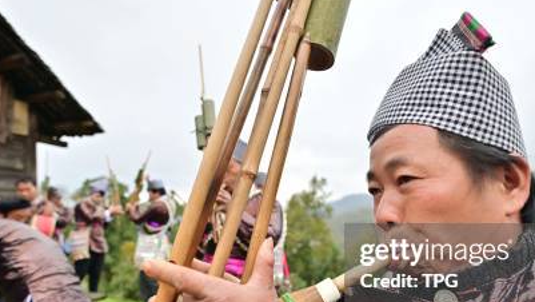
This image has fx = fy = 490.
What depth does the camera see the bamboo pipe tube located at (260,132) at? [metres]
0.696
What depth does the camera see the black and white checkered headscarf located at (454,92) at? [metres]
0.729
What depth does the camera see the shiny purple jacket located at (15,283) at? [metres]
1.619
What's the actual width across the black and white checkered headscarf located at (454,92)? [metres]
0.189
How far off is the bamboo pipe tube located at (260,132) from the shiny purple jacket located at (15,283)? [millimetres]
1316
